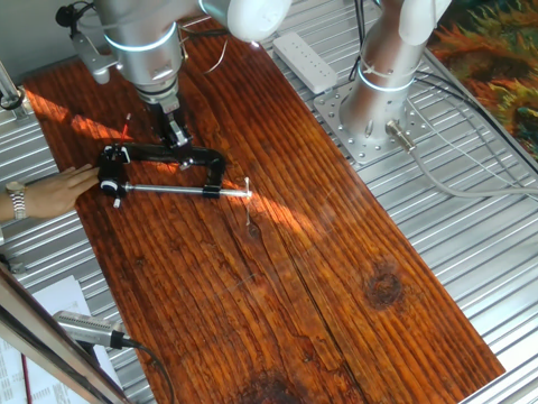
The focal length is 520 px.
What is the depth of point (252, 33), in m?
0.663
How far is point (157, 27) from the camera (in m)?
0.691
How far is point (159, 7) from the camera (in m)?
0.668
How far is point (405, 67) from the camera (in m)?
1.056
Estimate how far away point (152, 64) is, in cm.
73.6
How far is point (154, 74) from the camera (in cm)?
75.3
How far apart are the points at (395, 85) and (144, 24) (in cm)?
61.0
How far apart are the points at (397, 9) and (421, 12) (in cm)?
4.4
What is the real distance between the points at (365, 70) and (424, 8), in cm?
20.6
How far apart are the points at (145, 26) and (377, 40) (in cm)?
52.3
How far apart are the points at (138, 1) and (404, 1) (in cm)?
49.1
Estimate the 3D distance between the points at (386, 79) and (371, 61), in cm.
5.0
